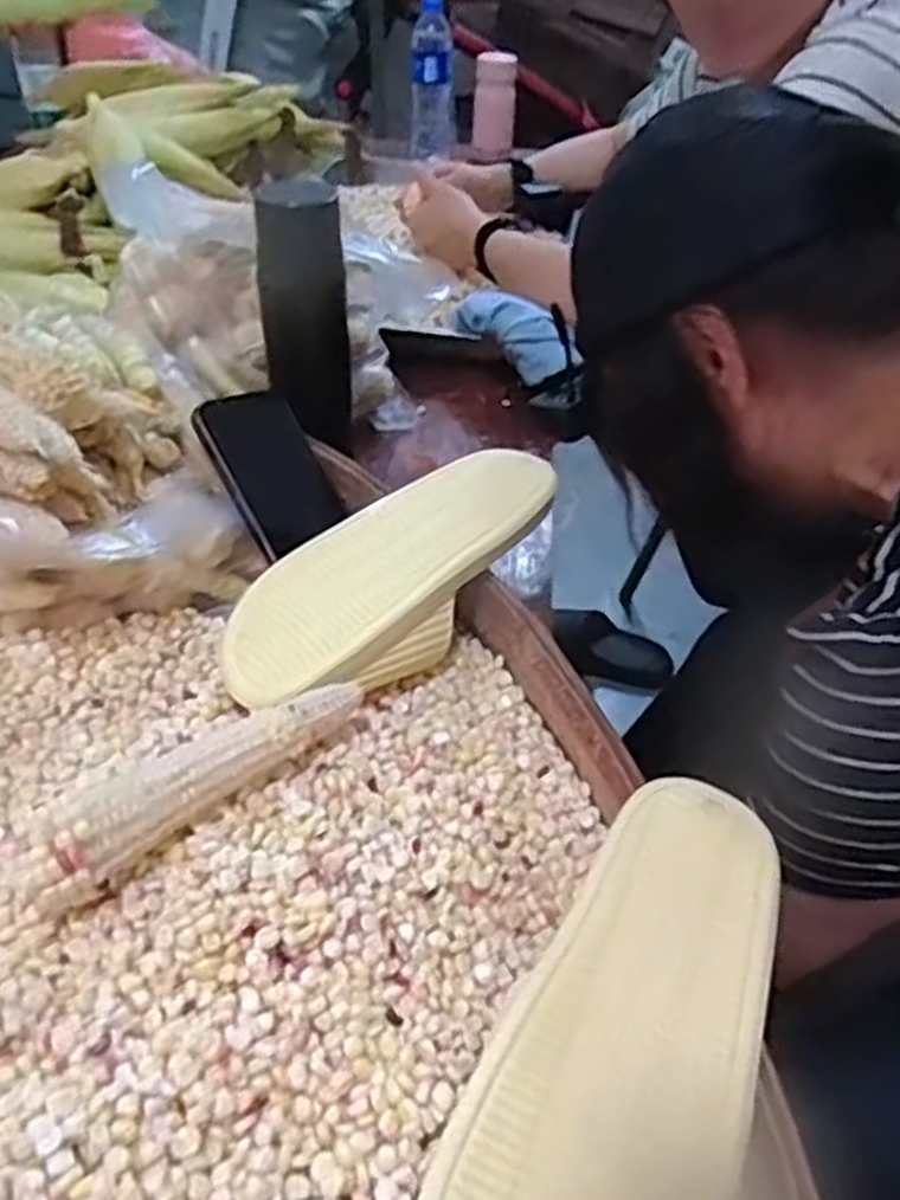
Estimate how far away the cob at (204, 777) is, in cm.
44.6
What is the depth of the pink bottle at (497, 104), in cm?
149.9
